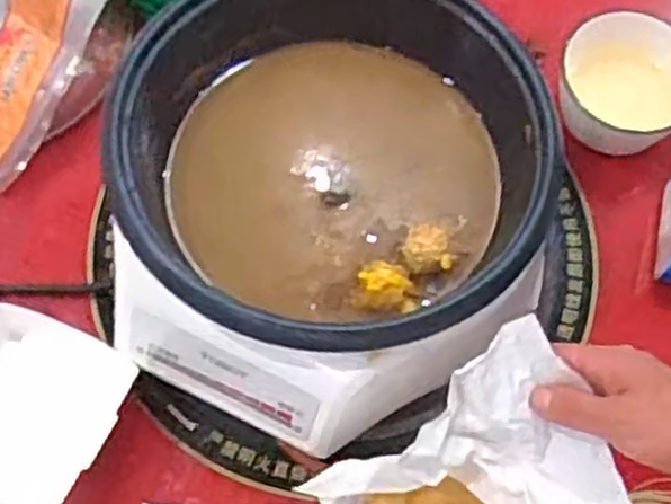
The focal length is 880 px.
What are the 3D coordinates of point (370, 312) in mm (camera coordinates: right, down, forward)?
(23, 40, 563)

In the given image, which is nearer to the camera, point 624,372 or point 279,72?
point 624,372

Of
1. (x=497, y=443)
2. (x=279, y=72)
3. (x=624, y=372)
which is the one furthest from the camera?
(x=279, y=72)

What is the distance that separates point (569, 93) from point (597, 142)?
0.151 feet

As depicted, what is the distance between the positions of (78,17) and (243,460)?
0.339 m

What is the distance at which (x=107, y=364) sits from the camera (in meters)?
0.586

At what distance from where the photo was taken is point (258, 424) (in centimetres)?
57.8

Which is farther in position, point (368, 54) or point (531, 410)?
point (368, 54)

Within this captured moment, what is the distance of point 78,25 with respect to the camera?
656mm

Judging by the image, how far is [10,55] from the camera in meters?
0.660

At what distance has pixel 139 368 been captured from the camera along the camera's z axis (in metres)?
0.586

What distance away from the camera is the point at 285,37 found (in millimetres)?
639

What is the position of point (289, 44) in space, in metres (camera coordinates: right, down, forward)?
(-0.032, -0.147, 0.643)

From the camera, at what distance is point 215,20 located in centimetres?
61.8

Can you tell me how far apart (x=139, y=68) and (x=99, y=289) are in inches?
6.59

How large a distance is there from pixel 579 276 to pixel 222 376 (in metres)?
0.286

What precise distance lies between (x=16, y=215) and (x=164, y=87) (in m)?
0.165

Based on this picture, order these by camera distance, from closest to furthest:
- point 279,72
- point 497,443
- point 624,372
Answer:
point 624,372 → point 497,443 → point 279,72

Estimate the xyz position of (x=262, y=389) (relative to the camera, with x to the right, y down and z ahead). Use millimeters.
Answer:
(-46, 88, 555)

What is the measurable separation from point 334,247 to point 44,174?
0.252m

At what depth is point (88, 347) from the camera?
59.2cm

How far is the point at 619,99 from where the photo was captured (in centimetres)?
67.1

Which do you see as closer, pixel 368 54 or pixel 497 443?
pixel 497 443
